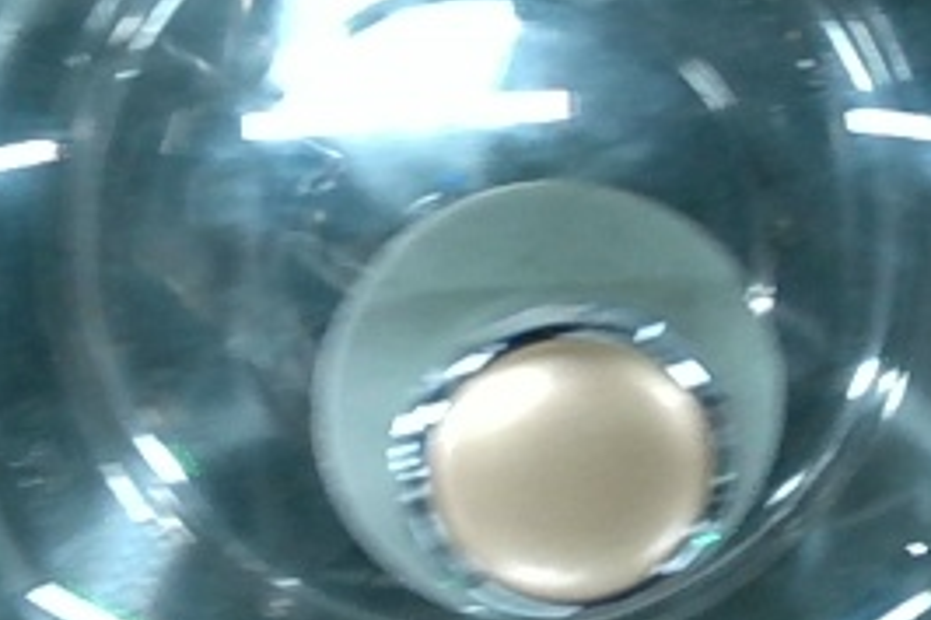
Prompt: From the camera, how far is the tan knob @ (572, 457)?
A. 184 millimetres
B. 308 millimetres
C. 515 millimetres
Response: A.

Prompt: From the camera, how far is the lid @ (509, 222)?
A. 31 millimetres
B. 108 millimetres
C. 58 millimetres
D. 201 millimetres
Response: D.

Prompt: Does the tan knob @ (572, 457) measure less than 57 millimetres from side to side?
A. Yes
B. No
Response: A.

